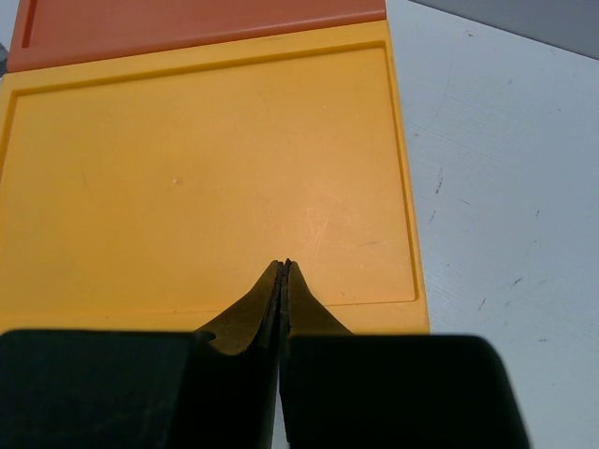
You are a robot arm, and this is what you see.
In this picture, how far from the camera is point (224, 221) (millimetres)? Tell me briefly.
Roughly 179 millimetres from the viewpoint.
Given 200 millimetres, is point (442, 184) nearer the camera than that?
no
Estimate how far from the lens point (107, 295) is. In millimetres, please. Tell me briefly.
Estimated at 175 millimetres.
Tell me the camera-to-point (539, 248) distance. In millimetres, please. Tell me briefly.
Estimated at 378 millimetres.
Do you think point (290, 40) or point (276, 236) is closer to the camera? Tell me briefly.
Going with point (276, 236).
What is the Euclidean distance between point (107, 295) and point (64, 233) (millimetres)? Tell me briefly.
Roughly 44 millimetres in a straight line.
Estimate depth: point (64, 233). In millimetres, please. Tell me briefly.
Estimated at 188 millimetres.
